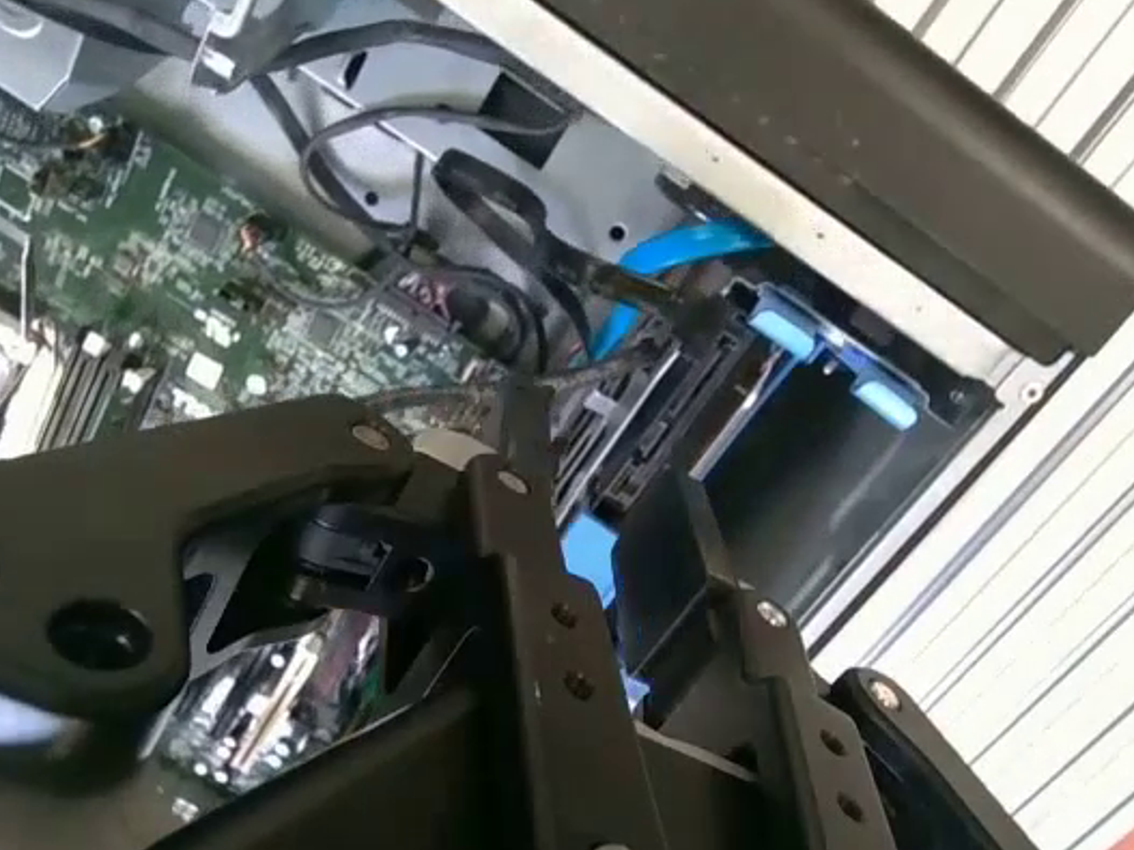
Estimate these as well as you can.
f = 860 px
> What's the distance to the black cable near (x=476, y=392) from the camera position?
approximately 14 inches
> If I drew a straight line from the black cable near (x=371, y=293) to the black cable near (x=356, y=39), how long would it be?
approximately 5 inches
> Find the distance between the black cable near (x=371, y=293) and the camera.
approximately 14 inches
